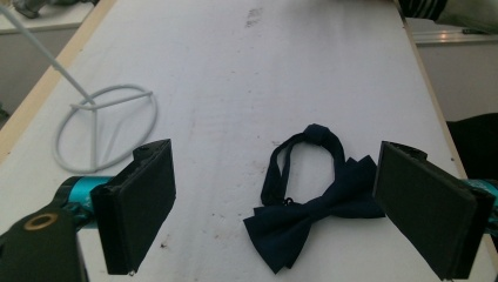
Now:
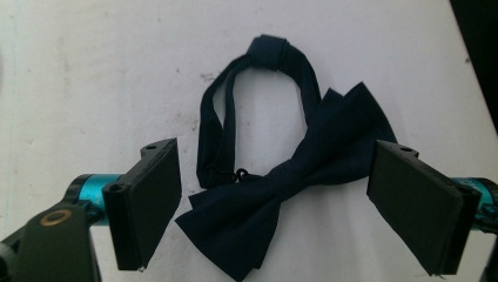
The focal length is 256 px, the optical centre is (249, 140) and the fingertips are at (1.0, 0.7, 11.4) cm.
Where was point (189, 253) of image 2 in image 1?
[244, 248]
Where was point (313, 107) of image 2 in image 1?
[339, 167]
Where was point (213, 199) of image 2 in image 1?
[268, 211]
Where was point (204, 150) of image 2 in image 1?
[268, 183]
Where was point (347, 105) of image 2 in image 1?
[359, 166]
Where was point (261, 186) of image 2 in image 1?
[300, 208]
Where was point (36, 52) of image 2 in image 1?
[178, 114]
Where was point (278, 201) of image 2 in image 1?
[311, 220]
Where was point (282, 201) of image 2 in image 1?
[313, 221]
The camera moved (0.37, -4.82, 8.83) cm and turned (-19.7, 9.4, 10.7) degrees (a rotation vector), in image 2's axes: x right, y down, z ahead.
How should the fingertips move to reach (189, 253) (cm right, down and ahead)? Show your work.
In image 1: (244, 248)
Lens distortion: small
With the camera's turn undone = (244, 248) rotated by (19.7, -9.4, -10.7) degrees = (214, 158)
Shift in y = 158 - 253 = -95 px
Pixels from centre = 158 - 140 = 18 px
Depth = (focal length × move down - pixels from centre × move ahead) / shift = (256 × (-4.82) - 18 × 8.83) / (-95) = (-1233.92 - 158.94) / (-95) = -1392.86 / (-95) = 14.7 cm
Right of the camera = (x - centre x) × depth / focal length = (189 - 249) × 14.7 / 256 = -3.4 cm
Down from the camera = (y - centre y) × depth / focal length = (253 - 140) × 14.7 / 256 = 6.5 cm
Offset = (right, down, depth) - fingertips = (-3.4, 6.5, 14.7) - (1.0, 0.7, 11.4) = (-4.4, 5.8, 3.3) cm
Between the fingers? no
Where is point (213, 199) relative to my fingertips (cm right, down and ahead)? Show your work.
In image 1: (268, 211)
Lens distortion: small
With the camera's turn undone = (268, 211) rotated by (19.7, -9.4, -10.7) degrees = (230, 121)
Shift in y = 121 - 199 = -78 px
Pixels from centre = 121 - 140 = -19 px
Depth = (focal length × move down - pixels from centre × move ahead) / shift = (256 × (-4.82) - (-19) × 8.83) / (-78) = (-1233.92 - (-167.77)) / (-78) = -1066.15 / (-78) = 13.7 cm
Right of the camera = (x - centre x) × depth / focal length = (213 - 249) × 13.7 / 256 = -1.9 cm
Down from the camera = (y - centre y) × depth / focal length = (199 - 140) × 13.7 / 256 = 3.2 cm
Offset = (right, down, depth) - fingertips = (-1.9, 3.2, 13.7) - (1.0, 0.7, 11.4) = (-2.9, 2.5, 2.3) cm
Between the fingers? no
